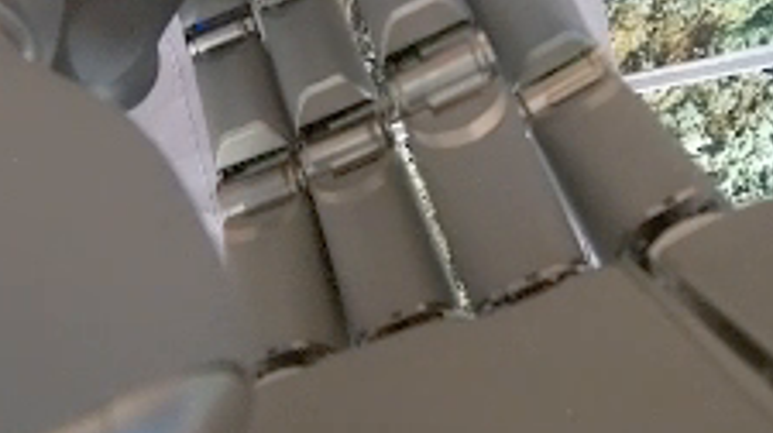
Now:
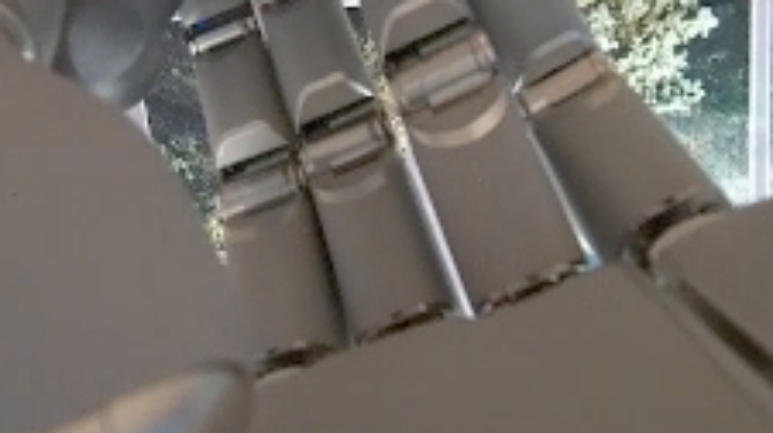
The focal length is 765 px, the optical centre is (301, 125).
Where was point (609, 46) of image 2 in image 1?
[700, 137]
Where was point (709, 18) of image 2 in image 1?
out of view
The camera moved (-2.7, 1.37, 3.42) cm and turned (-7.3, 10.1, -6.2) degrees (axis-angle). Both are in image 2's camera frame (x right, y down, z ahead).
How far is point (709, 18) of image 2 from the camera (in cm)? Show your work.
Same point in image 1: out of view, so can't triangulate
Estimated depth ≈ 43.3 cm
